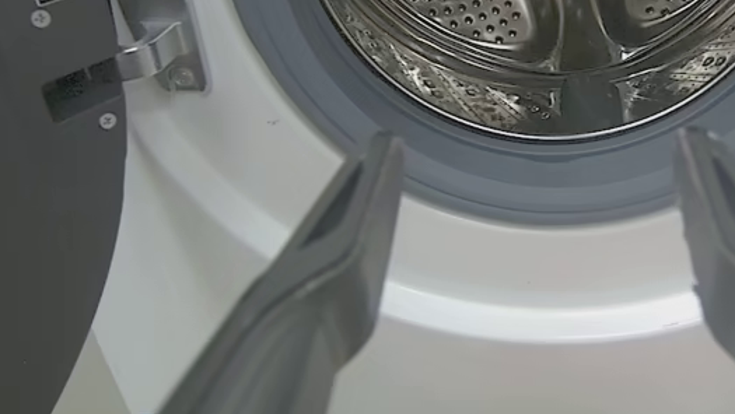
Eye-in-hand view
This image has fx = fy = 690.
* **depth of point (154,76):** 0.406 m
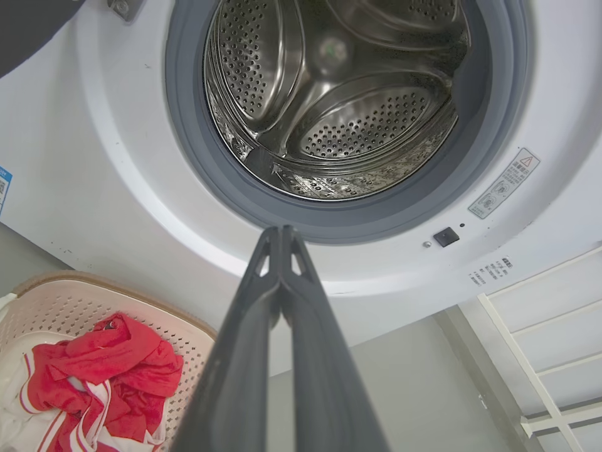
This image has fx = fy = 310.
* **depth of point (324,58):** 0.615 m
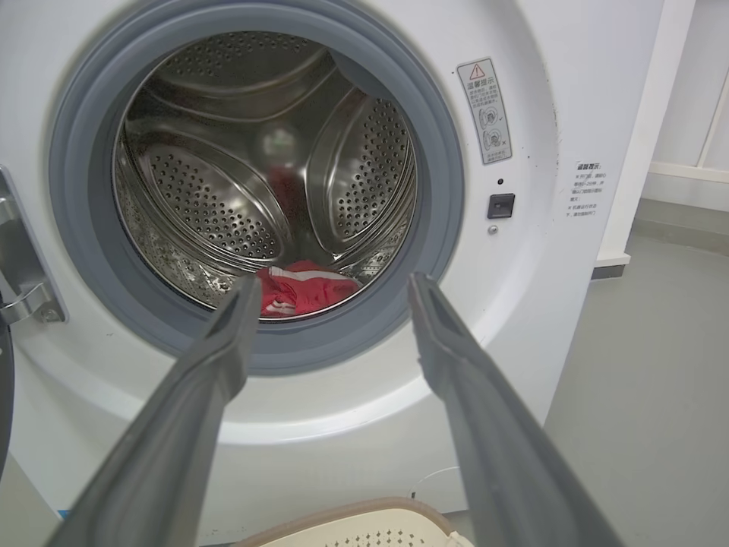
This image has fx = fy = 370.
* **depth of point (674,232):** 1.364 m
